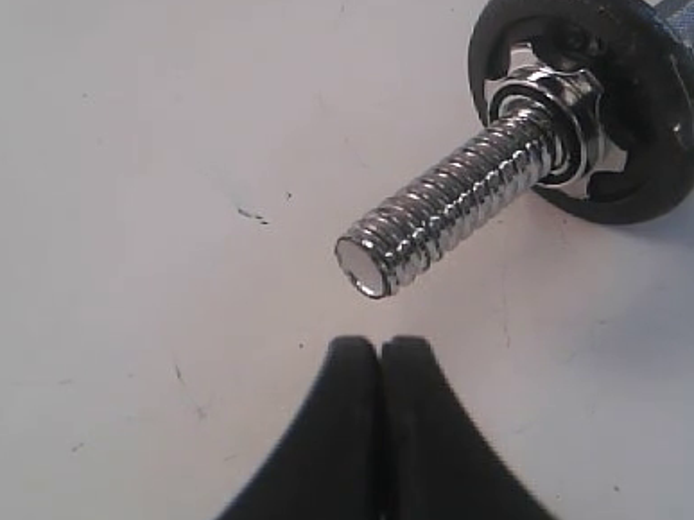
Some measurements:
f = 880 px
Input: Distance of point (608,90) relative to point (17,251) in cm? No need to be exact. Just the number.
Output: 21
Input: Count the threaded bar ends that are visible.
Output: Just one.
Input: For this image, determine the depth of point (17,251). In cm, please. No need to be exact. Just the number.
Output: 31
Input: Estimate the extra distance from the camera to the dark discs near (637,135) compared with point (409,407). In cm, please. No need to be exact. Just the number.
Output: 17
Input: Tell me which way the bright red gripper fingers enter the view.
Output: The gripper fingers are black rather than red, and they enter from the bottom.
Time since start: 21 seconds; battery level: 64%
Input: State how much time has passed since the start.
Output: 21 seconds
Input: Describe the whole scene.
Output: A shiny threaded metal bar with a metal nut and a black disc, which looks like part of a dumbbell, lies on a pale, scuffed surface. Two dark gripper fingers reach in from the bottom edge of the photo.
